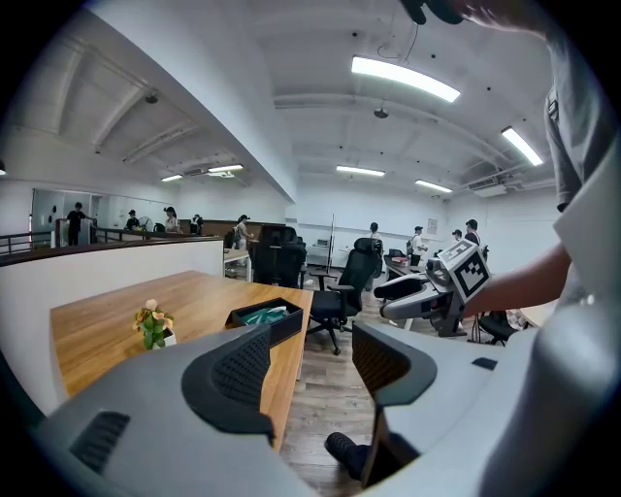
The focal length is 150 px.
true distance the box located at column 267, row 319 to the surface at column 406, row 171 (centimetres): 509
straight-line distance the surface at column 306, row 158 to the surface at column 323, row 291 (centimetres): 380
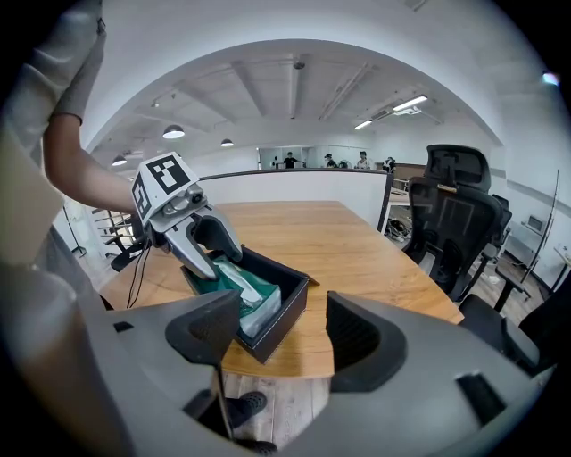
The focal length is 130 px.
true distance the box located at column 285, row 308 to the pack located at column 251, row 290 (centimetres): 6
straight-line distance the surface at column 192, row 129 to the surface at column 265, row 239 (centimetres): 716
